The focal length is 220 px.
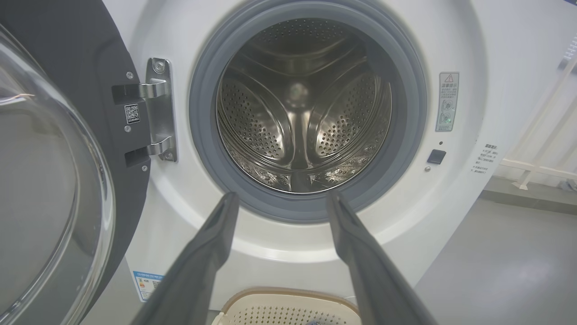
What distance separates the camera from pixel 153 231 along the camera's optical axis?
1.179 feet

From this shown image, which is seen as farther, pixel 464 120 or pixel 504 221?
pixel 504 221

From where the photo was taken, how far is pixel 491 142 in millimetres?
293

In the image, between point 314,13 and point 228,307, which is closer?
point 314,13

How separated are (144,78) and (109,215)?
0.170 meters

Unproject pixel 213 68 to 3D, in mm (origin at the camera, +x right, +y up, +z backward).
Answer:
(-87, 104, -257)

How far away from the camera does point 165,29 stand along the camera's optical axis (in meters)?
0.238

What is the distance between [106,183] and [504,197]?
161.0cm

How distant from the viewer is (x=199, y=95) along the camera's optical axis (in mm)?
271

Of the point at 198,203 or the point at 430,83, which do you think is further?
the point at 198,203

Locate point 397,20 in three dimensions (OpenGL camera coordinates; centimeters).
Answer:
(12.0, 15.0, -23.9)

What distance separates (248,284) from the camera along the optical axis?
1.417 ft

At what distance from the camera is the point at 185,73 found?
10.30 inches

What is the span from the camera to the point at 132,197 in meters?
0.262

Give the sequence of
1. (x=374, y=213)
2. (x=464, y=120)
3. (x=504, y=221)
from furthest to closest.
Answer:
(x=504, y=221)
(x=374, y=213)
(x=464, y=120)

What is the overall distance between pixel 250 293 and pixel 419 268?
1.068 feet

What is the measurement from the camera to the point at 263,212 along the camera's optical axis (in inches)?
14.44

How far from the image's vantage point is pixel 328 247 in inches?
16.10

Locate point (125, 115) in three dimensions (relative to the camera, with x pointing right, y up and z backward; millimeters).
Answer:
(-162, 42, -218)

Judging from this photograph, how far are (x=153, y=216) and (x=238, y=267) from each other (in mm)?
175

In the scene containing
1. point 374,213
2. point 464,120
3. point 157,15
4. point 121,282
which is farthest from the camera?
point 121,282

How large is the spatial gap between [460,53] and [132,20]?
0.366 metres

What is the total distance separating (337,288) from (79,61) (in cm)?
51.0
